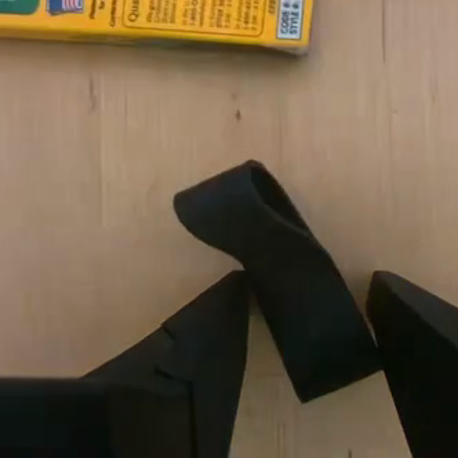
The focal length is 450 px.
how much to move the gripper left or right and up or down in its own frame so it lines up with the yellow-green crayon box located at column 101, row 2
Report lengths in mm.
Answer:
Left: 48 millimetres, up: 66 millimetres.
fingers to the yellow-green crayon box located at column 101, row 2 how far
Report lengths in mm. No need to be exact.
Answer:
About 83 millimetres.
